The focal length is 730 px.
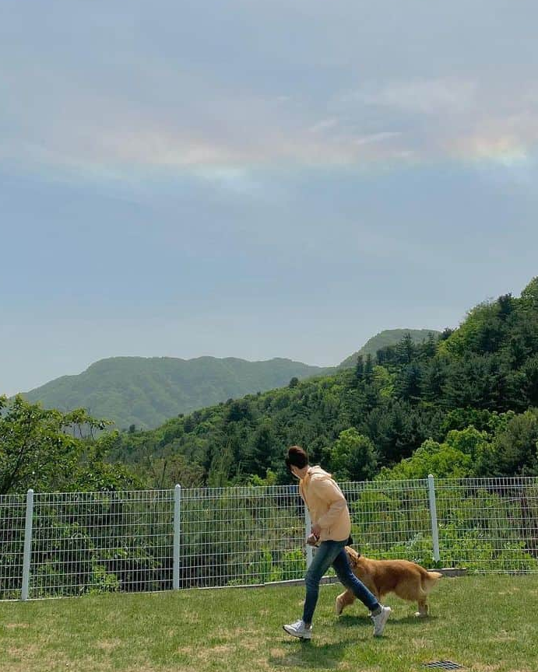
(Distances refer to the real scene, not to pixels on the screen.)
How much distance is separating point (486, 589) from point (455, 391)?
4098cm

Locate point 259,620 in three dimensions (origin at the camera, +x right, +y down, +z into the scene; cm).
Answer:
(-9, 283, 736)

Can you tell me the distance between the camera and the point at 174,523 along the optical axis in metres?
9.94

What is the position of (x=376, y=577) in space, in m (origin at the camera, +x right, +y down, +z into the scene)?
(1.05, 2.36, 7.22)

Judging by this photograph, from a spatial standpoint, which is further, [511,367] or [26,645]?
[511,367]

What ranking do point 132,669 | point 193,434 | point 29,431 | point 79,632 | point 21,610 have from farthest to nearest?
1. point 193,434
2. point 29,431
3. point 21,610
4. point 79,632
5. point 132,669

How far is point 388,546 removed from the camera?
1079 centimetres

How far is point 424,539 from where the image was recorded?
35.5 feet

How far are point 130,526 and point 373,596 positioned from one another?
4568 millimetres

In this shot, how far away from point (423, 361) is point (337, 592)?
2069 inches

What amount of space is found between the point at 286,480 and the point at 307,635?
123 ft

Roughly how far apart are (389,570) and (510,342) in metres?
46.3

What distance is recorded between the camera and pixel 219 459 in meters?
43.6

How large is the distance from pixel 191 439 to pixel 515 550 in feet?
170

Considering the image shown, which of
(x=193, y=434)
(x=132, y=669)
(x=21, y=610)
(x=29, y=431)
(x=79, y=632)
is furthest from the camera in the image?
(x=193, y=434)

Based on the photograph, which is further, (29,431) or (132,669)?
(29,431)

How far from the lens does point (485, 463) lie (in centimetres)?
3630

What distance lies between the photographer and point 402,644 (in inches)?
243

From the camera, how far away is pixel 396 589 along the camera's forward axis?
7216 millimetres

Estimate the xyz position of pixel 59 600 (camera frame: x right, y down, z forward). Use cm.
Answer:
(-256, 324, 907)

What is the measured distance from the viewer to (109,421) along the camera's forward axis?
18.4 m

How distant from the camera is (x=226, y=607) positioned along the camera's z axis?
8106 mm

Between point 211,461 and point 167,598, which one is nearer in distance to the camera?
point 167,598
